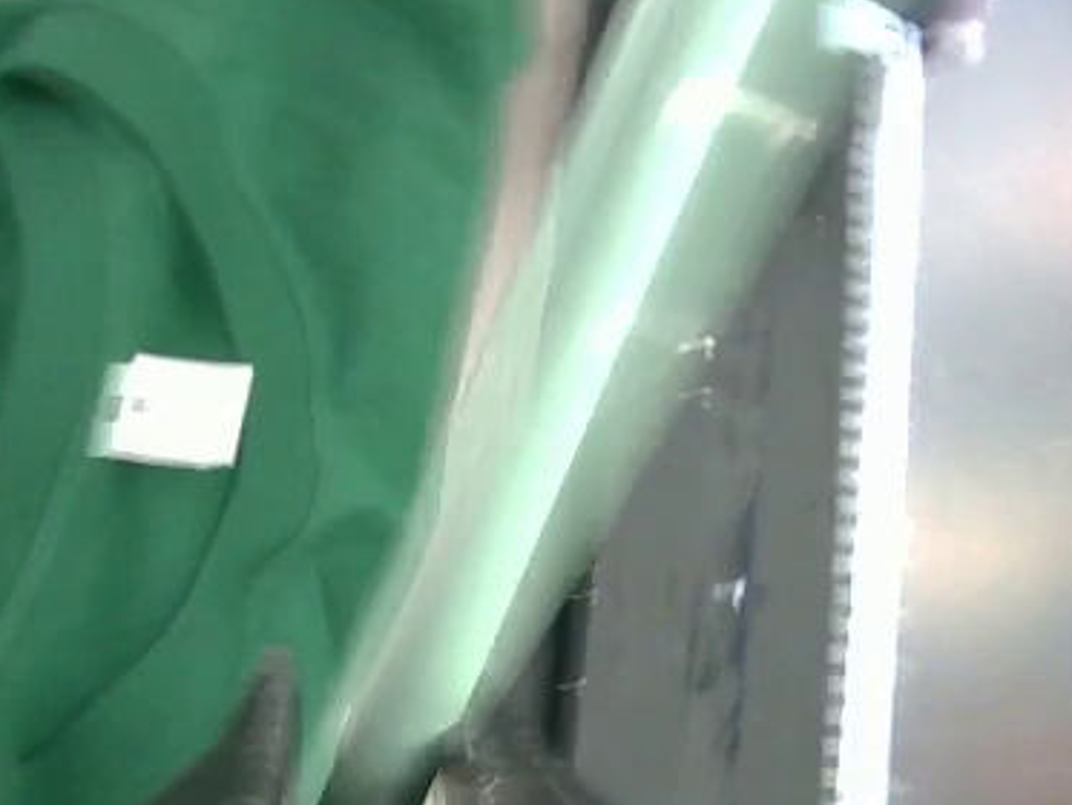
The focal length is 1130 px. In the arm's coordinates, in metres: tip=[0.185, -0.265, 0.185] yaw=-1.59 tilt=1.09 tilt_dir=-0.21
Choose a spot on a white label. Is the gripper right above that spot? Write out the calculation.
White label: pixel (168, 409)
Spot straight below the gripper: (167, 716)
Offset right in the picture: about -0.009 m
Offset up in the picture: about 0.075 m
Picture right, in the arm's axes = (cos(yaw), sin(yaw)) = (cos(-1.59), sin(-1.59)) = (-0.019, -1.000)
Picture up, in the arm's axes = (-sin(yaw), cos(yaw)) = (1.000, -0.019)
Move = offset right * picture right + offset up * picture up = -0.009 * (-0.019, -1.000) + 0.075 * (1.000, -0.019) = (0.075, 0.008) m
Target = tip + move = (0.185, -0.265) + (0.075, 0.008) = (0.260, -0.257) m
Length of the move = sqrt(0.075^2 + 0.008^2) = 0.075 m
Lined up (within 0.02 m)? 0.075 >= 0.02, so no
